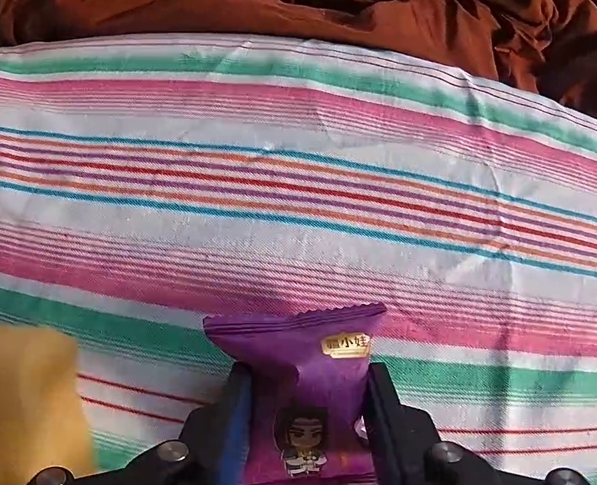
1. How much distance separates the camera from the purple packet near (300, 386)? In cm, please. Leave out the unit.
9.8
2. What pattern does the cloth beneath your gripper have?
Multicoloured stripes.
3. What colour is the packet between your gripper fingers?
Purple.
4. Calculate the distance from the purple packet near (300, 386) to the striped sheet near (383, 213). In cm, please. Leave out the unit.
8.4
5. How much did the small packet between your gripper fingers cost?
Can't tell from the photo.
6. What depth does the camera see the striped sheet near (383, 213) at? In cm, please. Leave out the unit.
15.9
